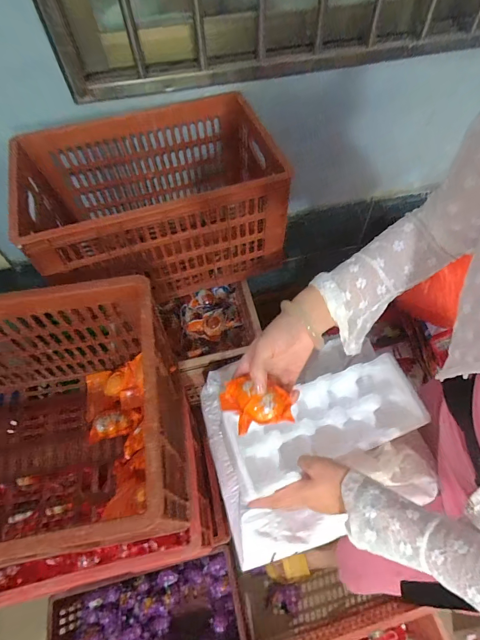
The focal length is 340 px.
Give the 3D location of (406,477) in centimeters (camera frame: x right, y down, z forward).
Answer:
(25.6, 24.3, 52.2)

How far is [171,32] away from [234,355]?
25.22 inches

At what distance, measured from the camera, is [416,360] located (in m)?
1.164

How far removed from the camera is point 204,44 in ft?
2.333

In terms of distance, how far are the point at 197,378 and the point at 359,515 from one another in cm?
46.1

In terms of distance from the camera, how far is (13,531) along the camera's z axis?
51.6 centimetres

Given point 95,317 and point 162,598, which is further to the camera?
point 162,598

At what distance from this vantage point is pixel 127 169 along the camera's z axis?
2.603ft

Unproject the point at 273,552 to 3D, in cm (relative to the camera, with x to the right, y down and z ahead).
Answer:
(5.0, 34.2, 50.0)

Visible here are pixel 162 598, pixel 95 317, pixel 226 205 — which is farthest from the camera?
pixel 162 598

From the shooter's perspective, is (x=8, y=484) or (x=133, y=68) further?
(x=133, y=68)

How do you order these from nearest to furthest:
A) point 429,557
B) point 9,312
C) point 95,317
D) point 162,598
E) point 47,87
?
point 429,557 < point 9,312 < point 95,317 < point 47,87 < point 162,598

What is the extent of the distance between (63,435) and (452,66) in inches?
47.61

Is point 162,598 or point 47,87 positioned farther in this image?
point 162,598

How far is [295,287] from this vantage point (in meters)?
1.363

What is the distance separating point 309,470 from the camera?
0.443 meters

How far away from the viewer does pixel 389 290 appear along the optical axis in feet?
1.360

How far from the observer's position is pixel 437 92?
2.954ft

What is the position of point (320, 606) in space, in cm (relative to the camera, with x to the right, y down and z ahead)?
(24.4, 87.4, 103.4)

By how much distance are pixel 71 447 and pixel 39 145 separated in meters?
0.581

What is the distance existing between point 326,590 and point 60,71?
1.486 metres

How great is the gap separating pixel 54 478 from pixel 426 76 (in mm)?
1199

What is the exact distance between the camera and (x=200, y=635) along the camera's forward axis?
97.1cm
